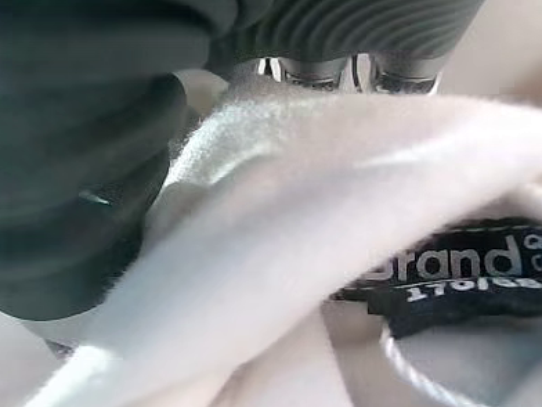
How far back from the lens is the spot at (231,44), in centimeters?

approx. 8.6cm

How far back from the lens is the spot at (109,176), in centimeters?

approx. 6.5cm

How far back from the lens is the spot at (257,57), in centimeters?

approx. 9.2cm

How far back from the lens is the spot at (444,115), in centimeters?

approx. 7.3cm

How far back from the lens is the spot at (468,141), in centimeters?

approx. 6.9cm

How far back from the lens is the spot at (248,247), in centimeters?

approx. 6.1cm

